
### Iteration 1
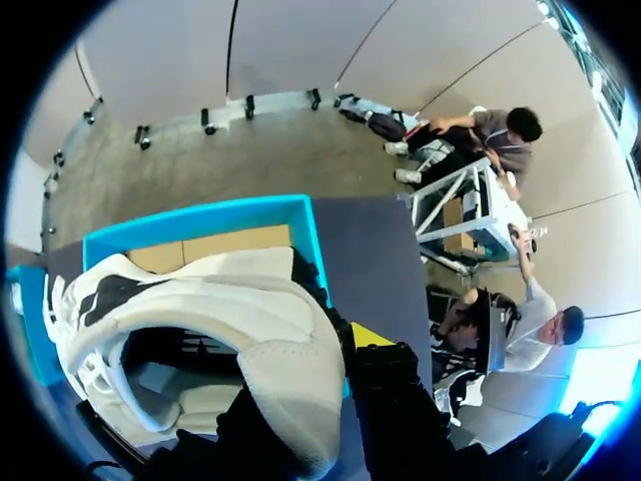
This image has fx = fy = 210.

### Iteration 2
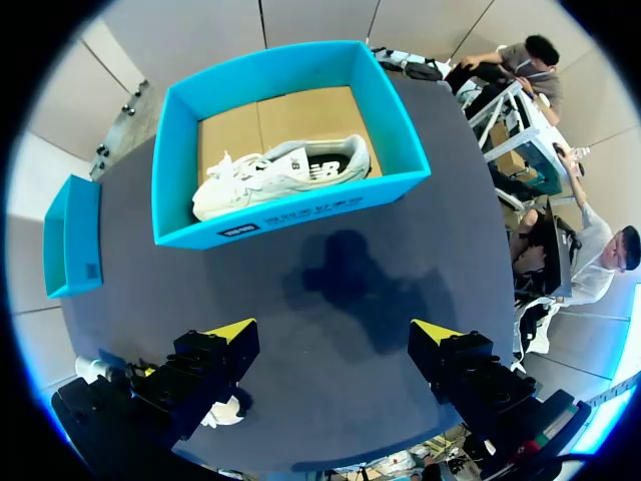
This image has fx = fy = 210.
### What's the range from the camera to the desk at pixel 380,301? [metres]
Approx. 0.37 m.

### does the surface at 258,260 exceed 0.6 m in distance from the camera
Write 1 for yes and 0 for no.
0

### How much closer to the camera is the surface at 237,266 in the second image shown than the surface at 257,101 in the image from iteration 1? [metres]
0.87 m.

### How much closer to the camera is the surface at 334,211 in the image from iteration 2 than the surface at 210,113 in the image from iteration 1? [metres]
0.74 m.

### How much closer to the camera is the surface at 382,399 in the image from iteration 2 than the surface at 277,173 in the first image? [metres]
0.85 m.

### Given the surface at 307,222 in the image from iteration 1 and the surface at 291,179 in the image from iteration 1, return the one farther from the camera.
The surface at 291,179 in the image from iteration 1.

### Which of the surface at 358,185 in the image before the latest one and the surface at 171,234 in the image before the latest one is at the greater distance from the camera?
The surface at 358,185 in the image before the latest one.

